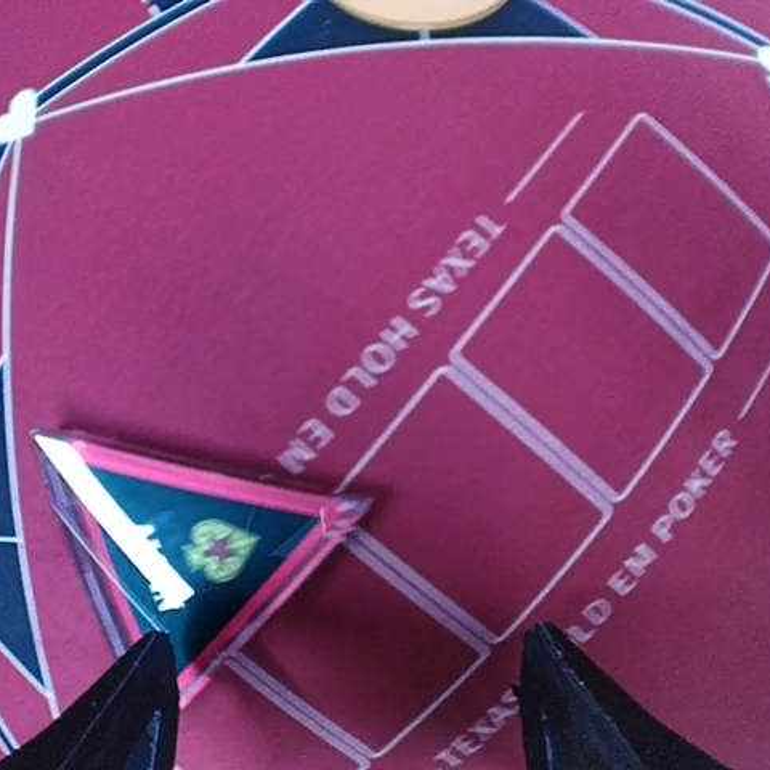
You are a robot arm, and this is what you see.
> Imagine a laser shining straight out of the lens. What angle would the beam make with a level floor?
87 degrees.
